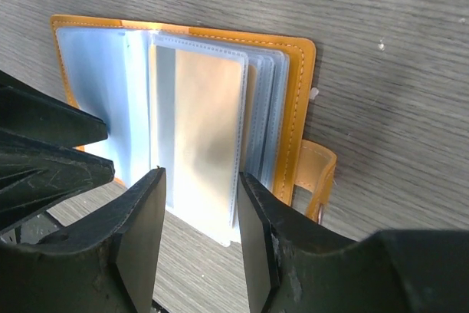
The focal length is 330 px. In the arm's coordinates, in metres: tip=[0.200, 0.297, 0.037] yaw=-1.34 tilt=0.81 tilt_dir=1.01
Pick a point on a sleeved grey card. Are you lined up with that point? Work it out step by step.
Sleeved grey card: at (203, 116)
Going straight down, the gripper lands at: (211, 170)
Error right in the picture ~ -0.004 m
Error up in the picture ~ 0.026 m
Picture right, in the arm's axes = (cos(yaw), sin(yaw)) = (cos(-1.34), sin(-1.34)) = (0.229, -0.973)
Picture up, in the arm's axes = (-sin(yaw), cos(yaw)) = (0.973, 0.229)
Move = error right * picture right + error up * picture up = -0.004 * (0.229, -0.973) + 0.026 * (0.973, 0.229) = (0.024, 0.010) m
Goal = tip + move = (0.200, 0.297) + (0.024, 0.010) = (0.224, 0.307) m
Length of the move = sqrt(0.024**2 + 0.010**2) = 0.026 m
Lined up (within 0.02 m)? 0.026 >= 0.02, so no
